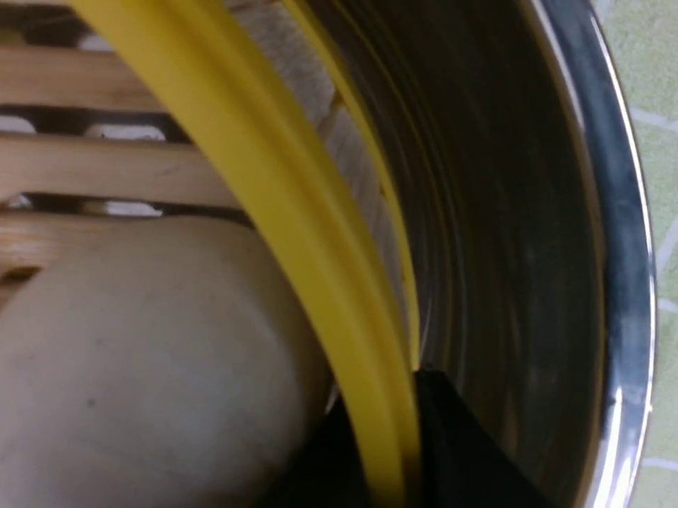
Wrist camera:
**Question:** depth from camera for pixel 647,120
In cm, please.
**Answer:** roughly 15.1 cm

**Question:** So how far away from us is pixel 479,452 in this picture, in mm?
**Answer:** roughly 83 mm

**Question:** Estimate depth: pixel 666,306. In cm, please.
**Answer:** roughly 16.4 cm

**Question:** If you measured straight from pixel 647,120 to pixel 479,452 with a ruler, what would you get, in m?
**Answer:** roughly 0.106 m

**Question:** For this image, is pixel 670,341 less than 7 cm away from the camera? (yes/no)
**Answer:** no

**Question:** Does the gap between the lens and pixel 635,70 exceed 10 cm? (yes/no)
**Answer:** yes

